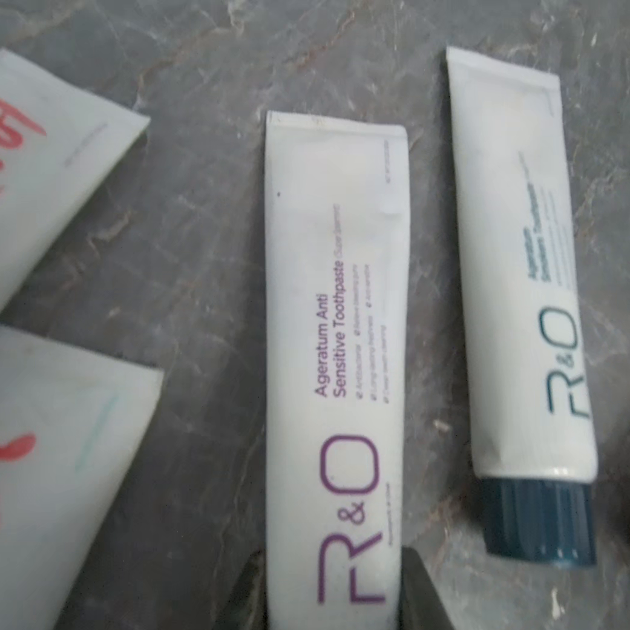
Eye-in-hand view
Question: What's the biggest dimension of the blue-capped tube located at (525, 282) in inches?
Answer: 6.3 inches

Question: What's the straight distance from the blue-capped tube located at (525, 282) over to the purple-capped tube located at (334, 353) in inches?
Answer: 2.3 inches

Question: How far does the blue-capped tube located at (525, 282) lie from the point of view of this shot in inches?
Answer: 4.6 inches

Question: What distance is the purple-capped tube located at (334, 353) from the camera at in inches?
Answer: 4.3 inches

